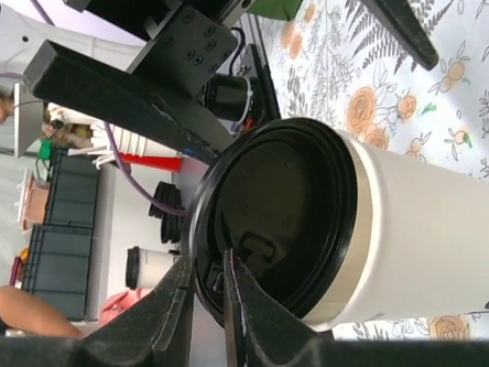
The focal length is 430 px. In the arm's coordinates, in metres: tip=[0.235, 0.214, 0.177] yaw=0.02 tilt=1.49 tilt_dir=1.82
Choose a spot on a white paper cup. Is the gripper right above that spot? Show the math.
White paper cup: at (356, 231)
Going straight down, the gripper lands at: (307, 275)
Error right in the image: about 0.020 m
Error up in the image: about 0.011 m
Image right, in the arm's axes = (cos(yaw), sin(yaw)) = (cos(0.02), sin(0.02)) = (1.000, 0.020)
Image up, in the arm's axes = (-sin(yaw), cos(yaw)) = (-0.020, 1.000)
Move = error right * image right + error up * image up = 0.020 * (1.000, 0.020) + 0.011 * (-0.020, 1.000) = (0.020, 0.011) m
Goal = tip + move = (0.235, 0.214) + (0.020, 0.011) = (0.255, 0.225) m
Length of the move = sqrt(0.020^2 + 0.011^2) = 0.023 m
Lined up (within 0.02 m)? 0.023 >= 0.02, so no
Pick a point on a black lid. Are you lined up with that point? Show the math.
Black lid: at (274, 201)
Going straight down, the gripper lands at: (307, 275)
Error right in the image: about 0.004 m
Error up in the image: about 0.027 m
Image right, in the arm's axes = (cos(yaw), sin(yaw)) = (cos(0.02), sin(0.02)) = (1.000, 0.020)
Image up, in the arm's axes = (-sin(yaw), cos(yaw)) = (-0.020, 1.000)
Move = error right * image right + error up * image up = 0.004 * (1.000, 0.020) + 0.027 * (-0.020, 1.000) = (0.003, 0.027) m
Goal = tip + move = (0.235, 0.214) + (0.003, 0.027) = (0.238, 0.241) m
Length of the move = sqrt(0.003^2 + 0.027^2) = 0.027 m
Lined up (within 0.02 m)? 0.027 >= 0.02, so no
